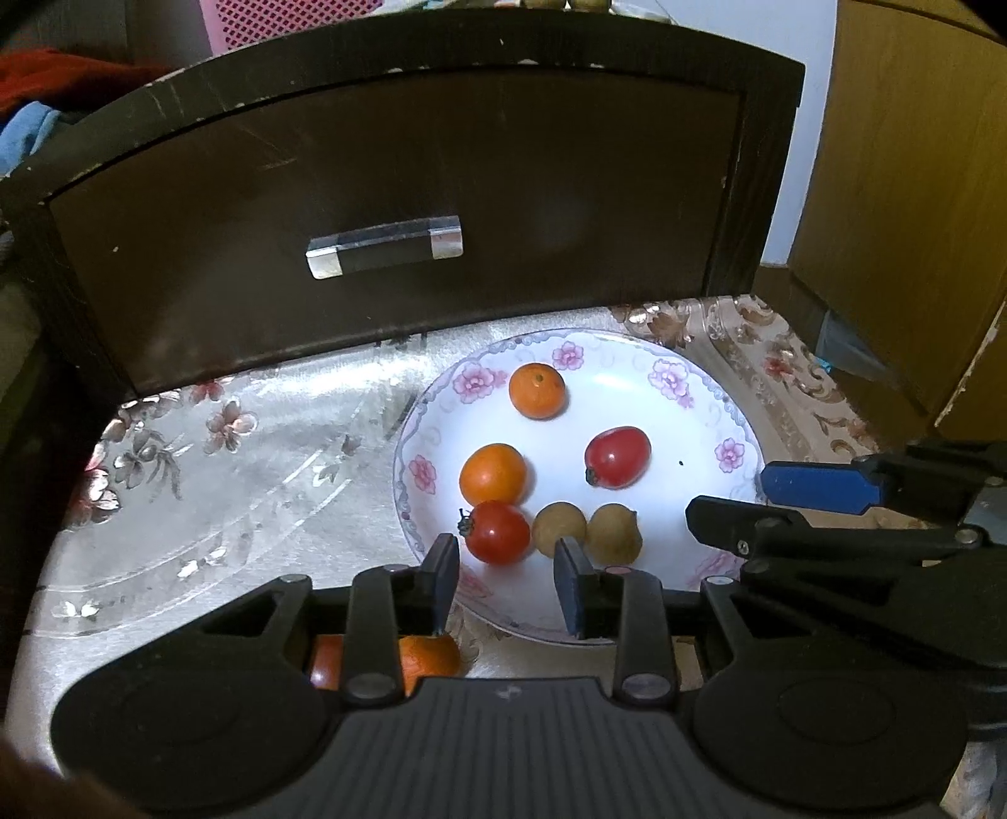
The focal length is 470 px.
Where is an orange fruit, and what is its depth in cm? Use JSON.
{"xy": [495, 473], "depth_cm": 21.6}
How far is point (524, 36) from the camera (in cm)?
17.4
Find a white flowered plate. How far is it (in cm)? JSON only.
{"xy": [620, 379], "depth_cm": 26.9}
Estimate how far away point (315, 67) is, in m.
0.166
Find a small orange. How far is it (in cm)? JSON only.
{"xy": [536, 388], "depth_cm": 25.0}
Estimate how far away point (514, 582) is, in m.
0.201
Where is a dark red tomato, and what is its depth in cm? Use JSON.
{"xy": [617, 456], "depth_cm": 22.0}
